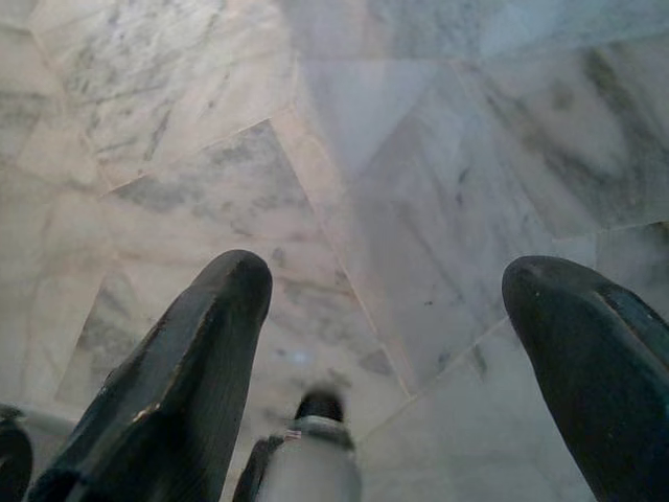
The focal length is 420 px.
- foreground pick, the spot at pixel <579, 209> vs the spot at pixel <195, 345>: spot at pixel <195, 345>
- distance camera to the spot at pixel <260, 225> (centimetres): 68
- the spot at pixel <115, 272> distance to camera (centimetres): 68
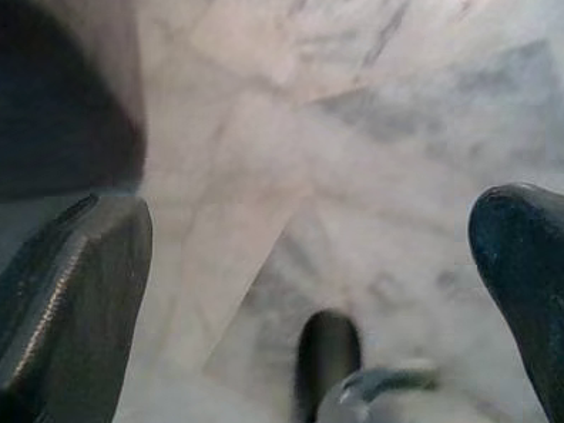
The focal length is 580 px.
- foreground pick, the spot at pixel <262, 352> vs the spot at pixel <19, 338>: spot at pixel <19, 338>
- distance camera to the spot at pixel <61, 227> (centimetres): 8
- the spot at pixel <400, 175> distance to camera (centimetres): 67
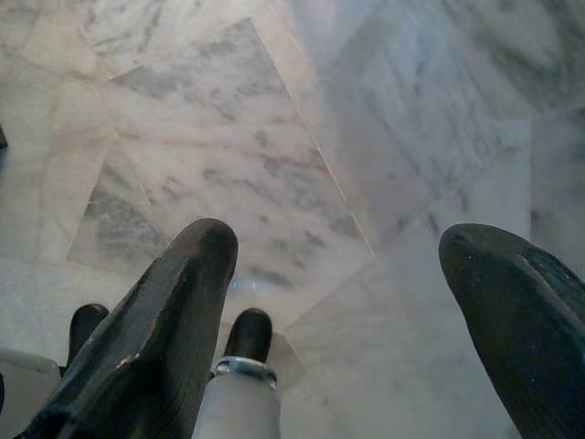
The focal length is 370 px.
- distance camera to the spot at pixel <184, 49> (centimetres): 69
- the spot at pixel <219, 60> distance to camera (centimetres): 69
